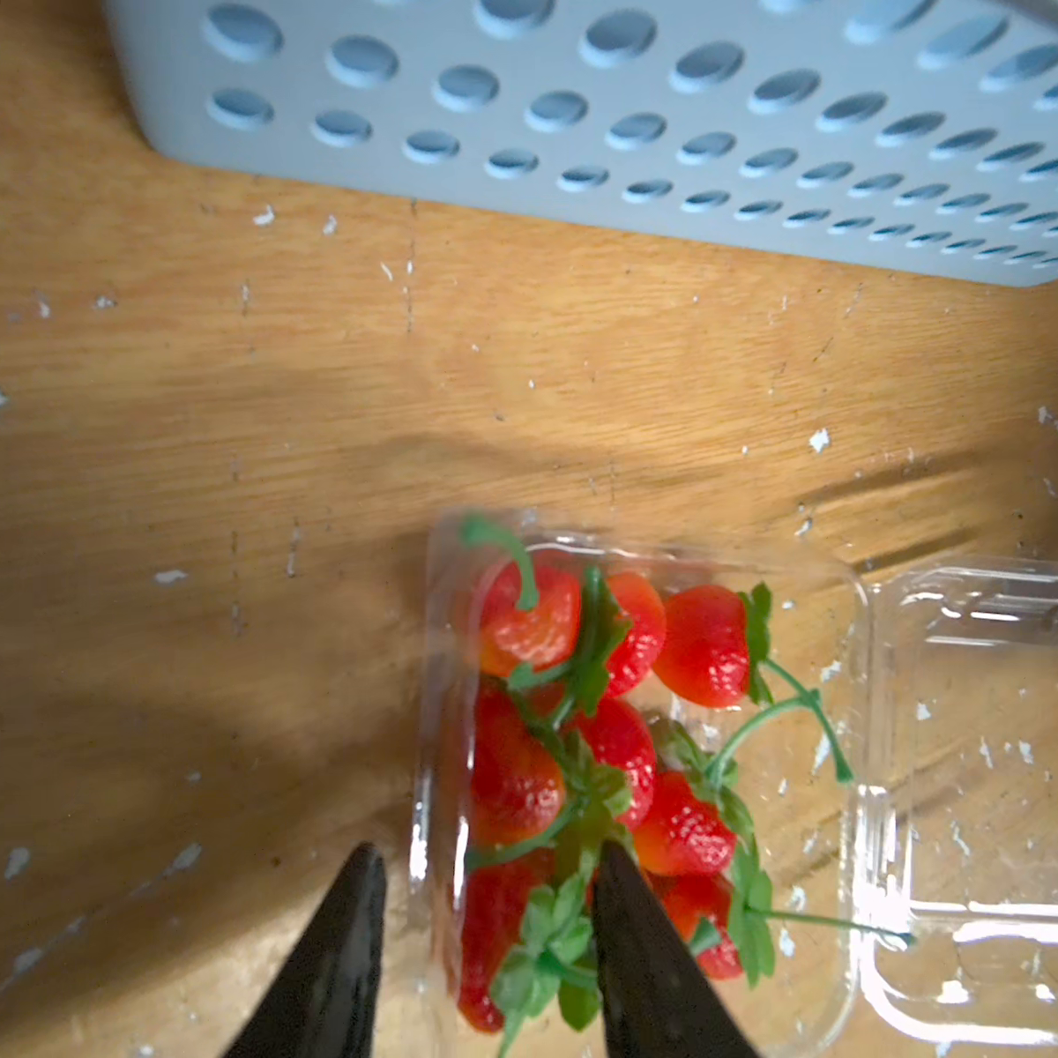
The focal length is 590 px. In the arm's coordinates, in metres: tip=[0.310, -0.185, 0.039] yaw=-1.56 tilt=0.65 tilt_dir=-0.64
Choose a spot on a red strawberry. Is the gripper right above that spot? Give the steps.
Red strawberry: at (635, 655)
Spot straight below the gripper: (404, 796)
Gap right in the picture ≈ 0.042 m
Gap up in the picture ≈ 0.028 m
Picture right, in the arm's axes = (cos(yaw), sin(yaw)) = (cos(-1.56), sin(-1.56)) = (0.011, -1.000)
Picture up, in the arm's axes = (-sin(yaw), cos(yaw)) = (1.000, 0.011)
Move = gap right × picture right + gap up × picture up = 0.042 × (0.011, -1.000) + 0.028 × (1.000, 0.011) = (0.028, -0.042) m
New position = tip + move = (0.310, -0.185) + (0.028, -0.042) = (0.338, -0.227) m
Length of the move = √(0.028² + (-0.042)²) = 0.050 m
Lined up (within 0.02 m)? 0.050 ≥ 0.02, so no
